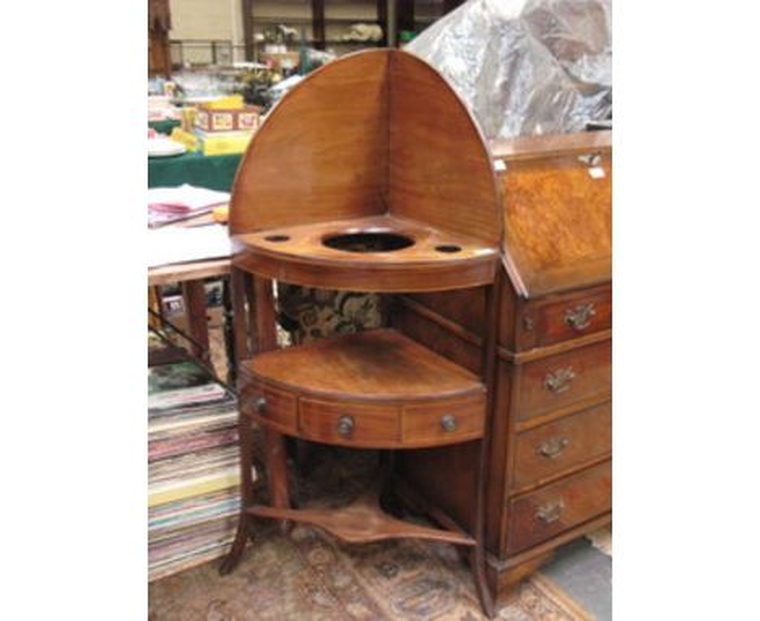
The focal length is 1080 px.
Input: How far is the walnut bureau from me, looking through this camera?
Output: roughly 2.34 metres
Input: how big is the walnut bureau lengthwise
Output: roughly 1.04 metres
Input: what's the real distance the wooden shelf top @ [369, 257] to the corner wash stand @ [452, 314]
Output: roughly 0.38 metres
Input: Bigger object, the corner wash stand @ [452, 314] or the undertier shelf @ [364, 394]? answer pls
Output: the corner wash stand
